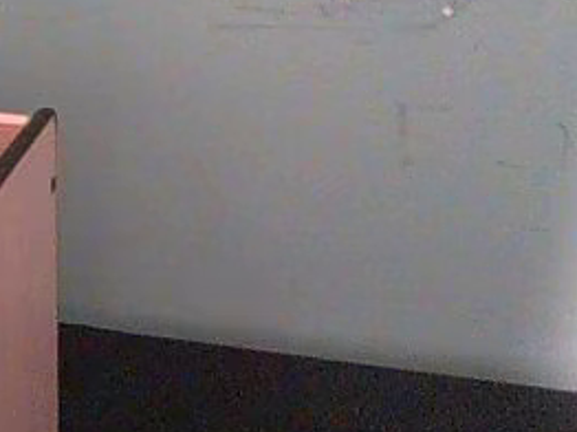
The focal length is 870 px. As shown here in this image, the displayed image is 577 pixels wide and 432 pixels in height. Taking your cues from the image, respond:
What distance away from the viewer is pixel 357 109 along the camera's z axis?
35.9cm

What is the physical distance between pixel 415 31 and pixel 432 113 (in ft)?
0.112

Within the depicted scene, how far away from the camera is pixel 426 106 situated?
358 mm

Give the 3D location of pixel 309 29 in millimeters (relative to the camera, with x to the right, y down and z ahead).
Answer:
(7, -72, 343)

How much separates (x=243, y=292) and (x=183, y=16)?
5.09 inches

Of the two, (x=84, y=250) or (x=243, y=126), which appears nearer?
(x=243, y=126)

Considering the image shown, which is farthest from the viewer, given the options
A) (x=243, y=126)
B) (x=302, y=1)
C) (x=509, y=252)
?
(x=509, y=252)

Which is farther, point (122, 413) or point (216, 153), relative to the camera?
point (216, 153)

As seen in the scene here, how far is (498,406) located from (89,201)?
195 millimetres

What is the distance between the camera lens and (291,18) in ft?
1.120

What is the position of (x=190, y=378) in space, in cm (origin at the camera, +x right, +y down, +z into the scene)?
(-4.2, 6.9, 36.8)

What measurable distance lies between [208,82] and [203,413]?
0.440 feet

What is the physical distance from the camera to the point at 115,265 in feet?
1.293

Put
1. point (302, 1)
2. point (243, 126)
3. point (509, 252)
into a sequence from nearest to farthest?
point (302, 1)
point (243, 126)
point (509, 252)

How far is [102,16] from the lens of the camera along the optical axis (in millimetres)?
340

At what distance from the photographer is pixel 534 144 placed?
1.200 ft

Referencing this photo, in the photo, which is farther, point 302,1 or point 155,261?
point 155,261

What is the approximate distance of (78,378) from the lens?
0.357 m

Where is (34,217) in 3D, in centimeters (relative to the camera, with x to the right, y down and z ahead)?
(-7.5, 0.0, 24.8)

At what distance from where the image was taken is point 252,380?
1.227ft

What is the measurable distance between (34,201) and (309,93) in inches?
5.66

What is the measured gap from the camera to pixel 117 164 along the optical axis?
1.215 feet

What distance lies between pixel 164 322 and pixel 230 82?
123 millimetres
